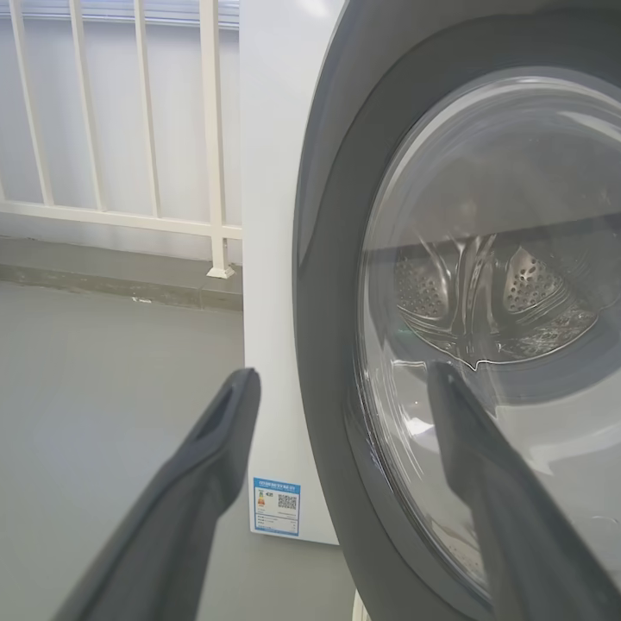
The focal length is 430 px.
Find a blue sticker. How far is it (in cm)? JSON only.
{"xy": [277, 503], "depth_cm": 57.0}
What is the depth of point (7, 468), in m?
0.685
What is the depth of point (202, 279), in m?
1.285
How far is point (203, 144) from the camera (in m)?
1.125
